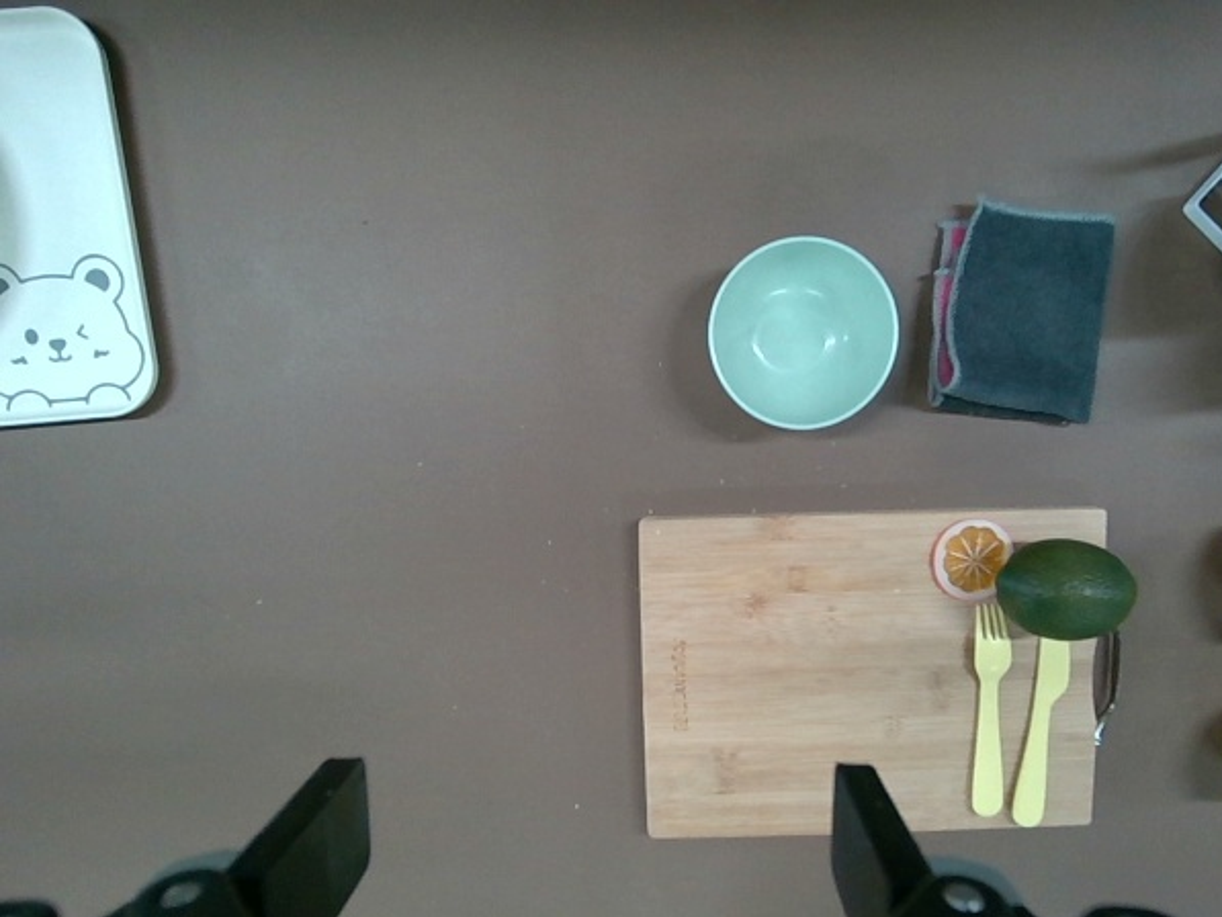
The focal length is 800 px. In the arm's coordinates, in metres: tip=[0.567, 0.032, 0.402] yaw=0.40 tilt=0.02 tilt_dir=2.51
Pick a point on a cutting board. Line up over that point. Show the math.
Cutting board: pixel (807, 645)
Spot straight below the gripper: (646, 526)
Gap right in the picture ≈ 0.113 m
Gap up in the picture ≈ -0.087 m
Picture right, in the arm's axes = (cos(yaw), sin(yaw)) = (cos(0.40), sin(0.40)) = (0.921, 0.389)
Picture up, in the arm's axes = (-sin(yaw), cos(yaw)) = (-0.389, 0.921)
Move = gap right × picture right + gap up × picture up = 0.113 × (0.921, 0.389) + (-0.087) × (-0.389, 0.921) = (0.138, -0.036) m
Target = tip + move = (0.567, 0.032) + (0.138, -0.036) = (0.705, -0.004) m
Distance to move = √(0.138² + (-0.036)²) = 0.143 m
Lined up already (within 0.02 m)? 0.143 ≥ 0.02, so no
